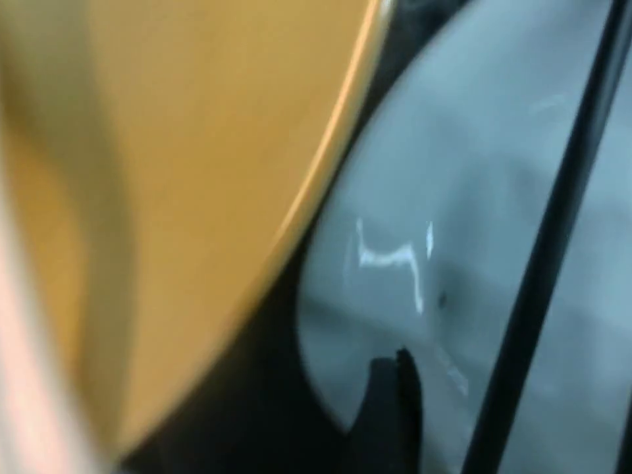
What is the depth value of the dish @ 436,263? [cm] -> Looks like 14.6 cm.
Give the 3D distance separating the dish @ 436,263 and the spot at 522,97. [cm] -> approx 4.5 cm
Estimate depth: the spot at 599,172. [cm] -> 14.4 cm or so.
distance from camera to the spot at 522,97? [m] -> Looks like 0.142 m.
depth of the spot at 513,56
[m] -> Approximately 0.140 m.
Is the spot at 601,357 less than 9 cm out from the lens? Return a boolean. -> False
